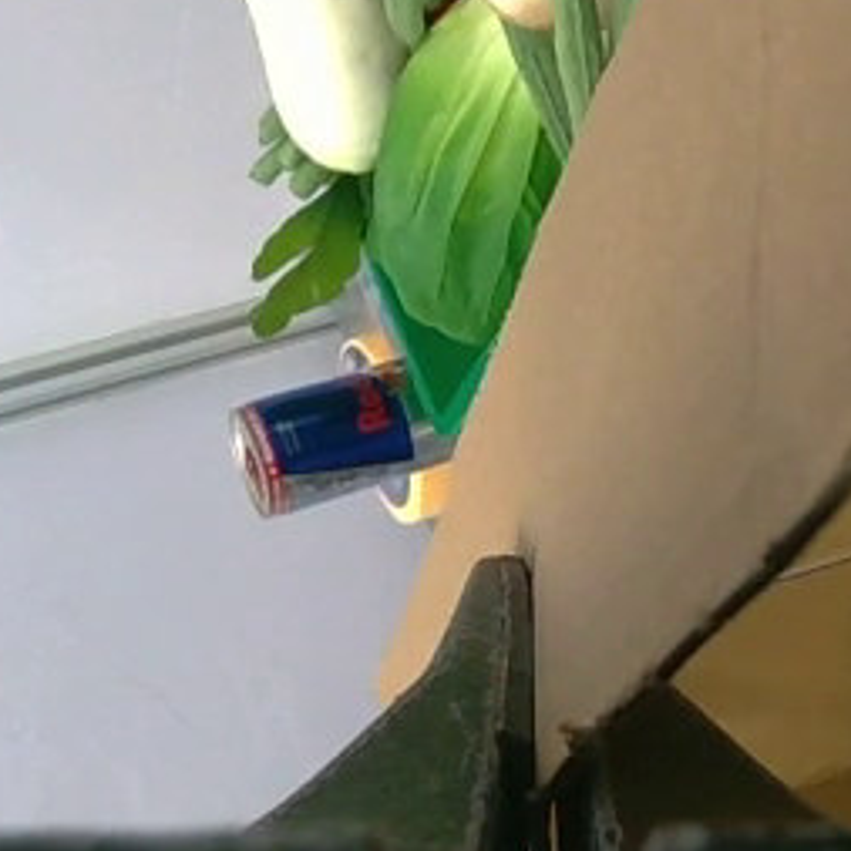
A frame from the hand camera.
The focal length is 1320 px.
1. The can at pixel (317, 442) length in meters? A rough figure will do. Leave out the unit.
0.08
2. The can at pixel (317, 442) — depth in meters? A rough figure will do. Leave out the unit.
0.57
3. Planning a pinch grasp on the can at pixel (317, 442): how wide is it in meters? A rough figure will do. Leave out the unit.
0.05
